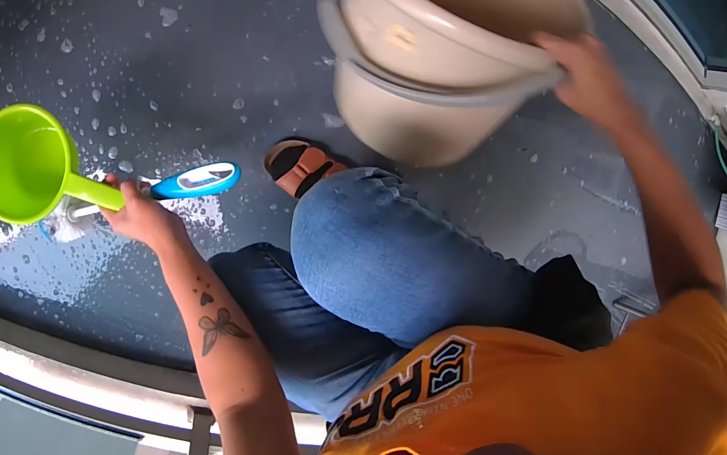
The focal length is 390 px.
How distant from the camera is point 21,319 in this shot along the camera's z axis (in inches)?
25.01

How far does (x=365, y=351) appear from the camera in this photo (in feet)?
1.609

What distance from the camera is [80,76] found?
0.538 meters

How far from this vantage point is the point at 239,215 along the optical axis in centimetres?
70.6

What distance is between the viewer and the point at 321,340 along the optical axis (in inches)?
18.54

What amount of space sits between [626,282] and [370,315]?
127.3 cm

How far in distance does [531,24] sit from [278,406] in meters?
0.571

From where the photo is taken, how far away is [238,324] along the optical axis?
0.403 meters

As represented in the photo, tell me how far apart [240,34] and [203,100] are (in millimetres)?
139

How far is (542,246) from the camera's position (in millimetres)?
935

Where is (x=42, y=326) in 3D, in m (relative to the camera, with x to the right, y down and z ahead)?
(-0.730, 0.245, 0.654)

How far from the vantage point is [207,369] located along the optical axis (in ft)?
1.231

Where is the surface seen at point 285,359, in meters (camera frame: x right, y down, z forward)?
(-0.092, 0.165, 0.459)

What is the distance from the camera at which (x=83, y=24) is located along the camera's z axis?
510 millimetres

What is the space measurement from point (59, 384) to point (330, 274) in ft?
2.268

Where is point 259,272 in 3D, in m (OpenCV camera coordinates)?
(-0.128, 0.056, 0.467)
